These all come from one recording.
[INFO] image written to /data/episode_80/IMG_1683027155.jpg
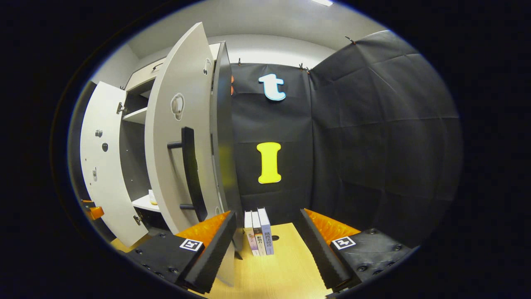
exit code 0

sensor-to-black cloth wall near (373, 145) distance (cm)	47.7
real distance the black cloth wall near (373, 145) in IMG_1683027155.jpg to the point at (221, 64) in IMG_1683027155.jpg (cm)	76.4
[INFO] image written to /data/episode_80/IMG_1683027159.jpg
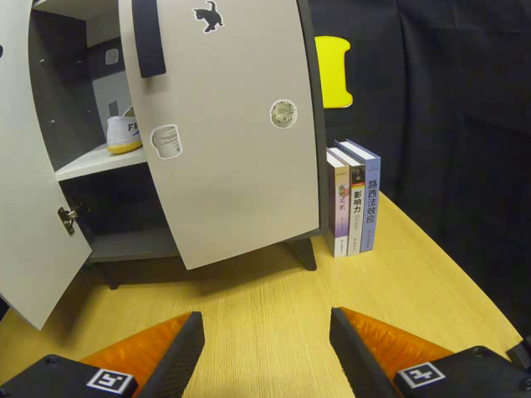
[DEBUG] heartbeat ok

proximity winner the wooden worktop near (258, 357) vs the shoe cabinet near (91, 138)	wooden worktop
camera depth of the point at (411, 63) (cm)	79.9
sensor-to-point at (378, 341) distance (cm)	9.6
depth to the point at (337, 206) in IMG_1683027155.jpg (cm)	70.3
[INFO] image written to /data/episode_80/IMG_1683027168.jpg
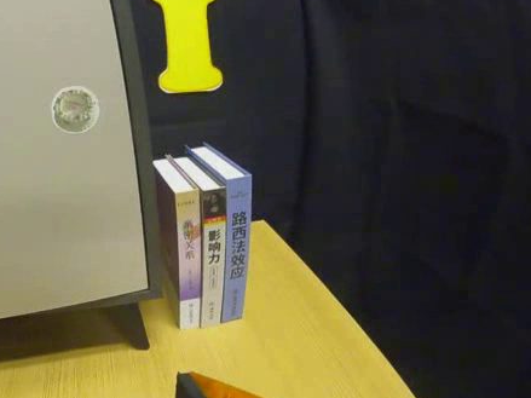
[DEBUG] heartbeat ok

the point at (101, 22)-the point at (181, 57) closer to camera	point at (101, 22)
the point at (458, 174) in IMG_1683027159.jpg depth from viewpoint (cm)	78.4
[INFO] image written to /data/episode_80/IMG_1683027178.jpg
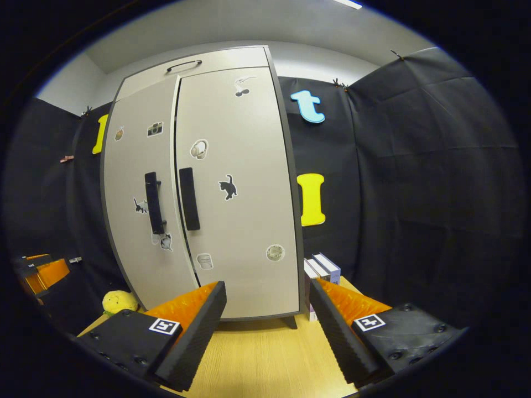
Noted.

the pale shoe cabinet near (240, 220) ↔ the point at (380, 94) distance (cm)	107.5
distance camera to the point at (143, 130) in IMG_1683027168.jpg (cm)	35.3
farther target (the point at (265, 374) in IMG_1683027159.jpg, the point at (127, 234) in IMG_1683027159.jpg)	point at (127, 234) in IMG_1683027159.jpg
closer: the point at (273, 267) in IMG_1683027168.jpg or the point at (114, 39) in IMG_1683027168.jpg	point at (114, 39) in IMG_1683027168.jpg
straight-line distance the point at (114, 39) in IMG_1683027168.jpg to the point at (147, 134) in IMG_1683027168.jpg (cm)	11.0
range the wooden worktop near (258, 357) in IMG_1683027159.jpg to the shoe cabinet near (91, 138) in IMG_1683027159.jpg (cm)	67.2
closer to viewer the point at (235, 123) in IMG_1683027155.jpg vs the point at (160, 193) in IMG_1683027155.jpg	point at (160, 193) in IMG_1683027155.jpg
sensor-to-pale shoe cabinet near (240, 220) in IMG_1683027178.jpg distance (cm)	36.5
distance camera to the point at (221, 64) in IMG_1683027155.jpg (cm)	34.5
